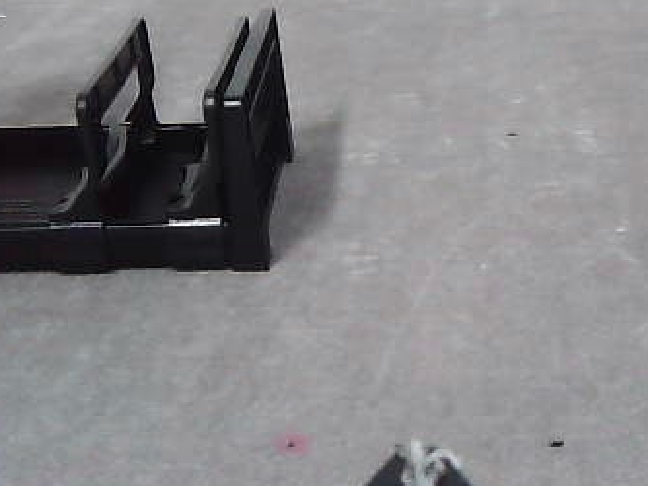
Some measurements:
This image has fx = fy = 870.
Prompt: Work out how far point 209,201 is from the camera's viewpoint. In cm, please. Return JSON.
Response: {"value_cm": 39.2}

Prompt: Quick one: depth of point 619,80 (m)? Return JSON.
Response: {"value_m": 0.537}

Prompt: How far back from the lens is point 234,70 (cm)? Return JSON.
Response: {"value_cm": 40.1}

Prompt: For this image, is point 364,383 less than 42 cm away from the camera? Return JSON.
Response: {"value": true}

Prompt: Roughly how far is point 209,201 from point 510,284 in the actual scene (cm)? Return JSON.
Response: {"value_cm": 13.6}

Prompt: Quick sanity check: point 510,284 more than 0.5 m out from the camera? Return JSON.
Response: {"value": false}

